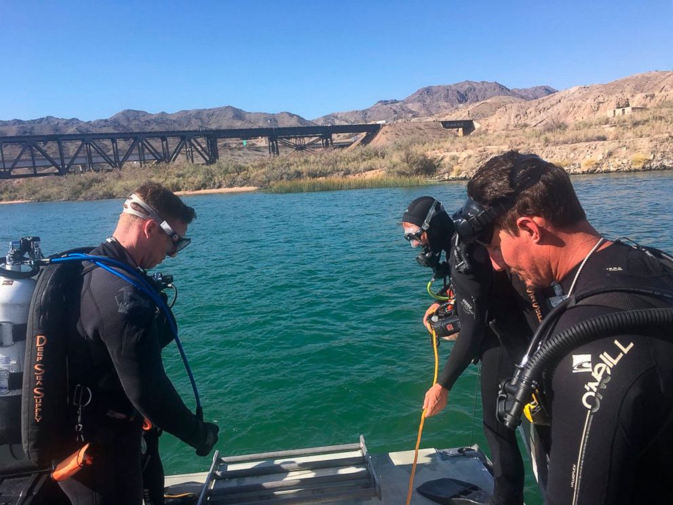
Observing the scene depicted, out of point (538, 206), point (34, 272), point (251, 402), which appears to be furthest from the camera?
point (251, 402)

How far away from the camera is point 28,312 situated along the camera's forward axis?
2.08m

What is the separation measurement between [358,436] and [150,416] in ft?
11.6

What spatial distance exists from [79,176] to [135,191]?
62.6 m

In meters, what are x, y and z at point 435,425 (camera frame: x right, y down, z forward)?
(1.09, 1.90, 5.27)

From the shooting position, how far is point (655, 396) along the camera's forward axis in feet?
3.76

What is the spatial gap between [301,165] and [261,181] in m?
6.93

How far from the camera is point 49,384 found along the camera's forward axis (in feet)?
6.60

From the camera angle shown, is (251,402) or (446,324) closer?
(446,324)

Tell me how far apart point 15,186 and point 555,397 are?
74.2 meters

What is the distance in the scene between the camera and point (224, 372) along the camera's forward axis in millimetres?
6918

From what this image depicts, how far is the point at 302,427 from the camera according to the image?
5.52 m

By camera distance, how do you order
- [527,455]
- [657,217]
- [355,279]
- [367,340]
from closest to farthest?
1. [527,455]
2. [367,340]
3. [355,279]
4. [657,217]

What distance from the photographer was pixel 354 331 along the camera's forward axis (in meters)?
8.15

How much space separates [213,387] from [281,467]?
3608 millimetres

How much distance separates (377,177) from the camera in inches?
1694

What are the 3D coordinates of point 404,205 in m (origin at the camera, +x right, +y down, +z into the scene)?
(3.63, -2.54, 25.91)

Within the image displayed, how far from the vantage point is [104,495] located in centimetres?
218

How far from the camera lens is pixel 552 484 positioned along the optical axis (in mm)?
1353

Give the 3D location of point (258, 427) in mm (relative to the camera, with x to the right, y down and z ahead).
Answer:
(-902, 2019, 5543)

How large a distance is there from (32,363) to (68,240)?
2098cm

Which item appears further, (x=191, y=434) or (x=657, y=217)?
(x=657, y=217)

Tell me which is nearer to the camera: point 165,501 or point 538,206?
point 538,206
